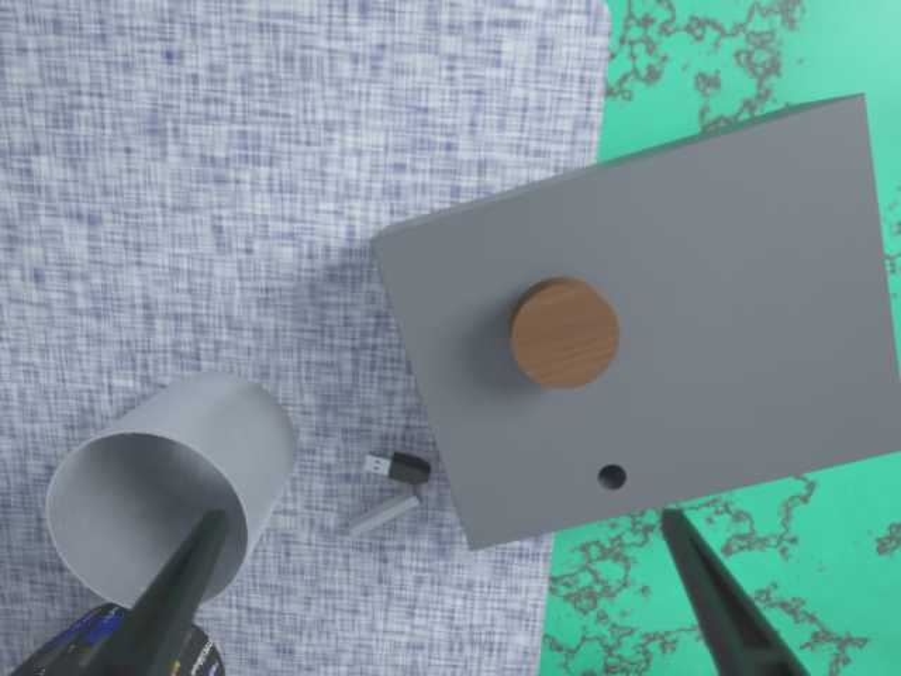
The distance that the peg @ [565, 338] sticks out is 1.6 centimeters.
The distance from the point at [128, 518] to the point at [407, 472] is 12.7 centimeters.
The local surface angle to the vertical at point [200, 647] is 11 degrees.
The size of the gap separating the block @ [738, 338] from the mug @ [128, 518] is 7.2 centimeters.
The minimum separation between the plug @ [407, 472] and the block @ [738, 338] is 1.4 centimeters.
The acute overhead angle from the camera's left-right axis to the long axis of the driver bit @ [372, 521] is 31 degrees.
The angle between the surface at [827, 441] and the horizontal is 0 degrees.
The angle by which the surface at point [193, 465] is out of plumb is 90 degrees.
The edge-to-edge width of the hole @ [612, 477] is 1.2 centimeters.
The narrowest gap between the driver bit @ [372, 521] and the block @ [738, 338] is 2.4 centimeters.
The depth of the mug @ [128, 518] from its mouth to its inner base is 7.1 centimeters.
